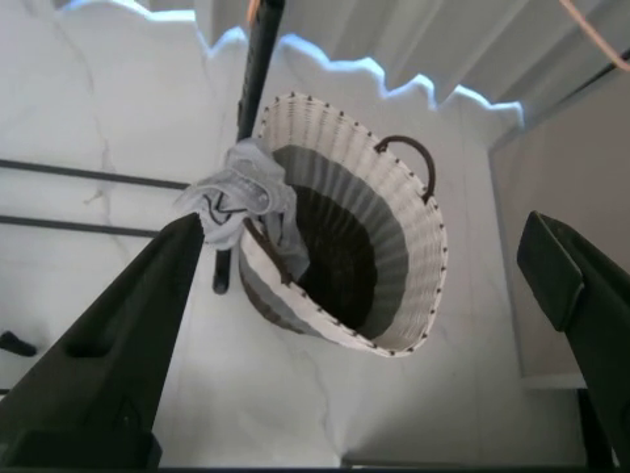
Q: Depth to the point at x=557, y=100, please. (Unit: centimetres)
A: 145 cm or so.
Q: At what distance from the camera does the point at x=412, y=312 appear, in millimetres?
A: The depth is 816 mm.
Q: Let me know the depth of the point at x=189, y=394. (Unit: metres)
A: It's 1.02 m away.
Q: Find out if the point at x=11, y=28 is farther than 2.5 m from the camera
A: no
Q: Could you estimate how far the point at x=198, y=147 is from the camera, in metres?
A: Roughly 1.22 m from the viewpoint.
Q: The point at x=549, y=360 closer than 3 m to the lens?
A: yes
